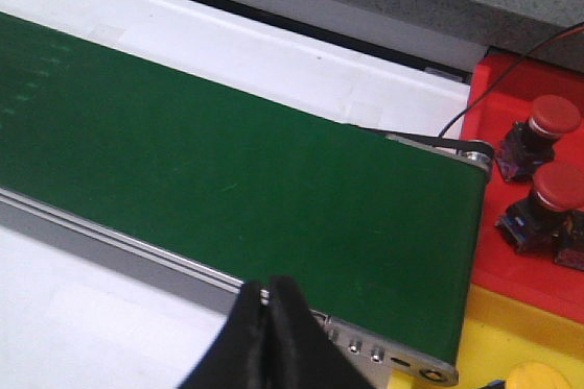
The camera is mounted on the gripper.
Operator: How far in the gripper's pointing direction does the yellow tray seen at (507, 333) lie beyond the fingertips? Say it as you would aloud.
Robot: Twenty-one centimetres
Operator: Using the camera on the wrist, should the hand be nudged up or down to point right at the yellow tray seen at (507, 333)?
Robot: Down
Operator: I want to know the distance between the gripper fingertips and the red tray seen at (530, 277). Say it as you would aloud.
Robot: Thirty-five centimetres
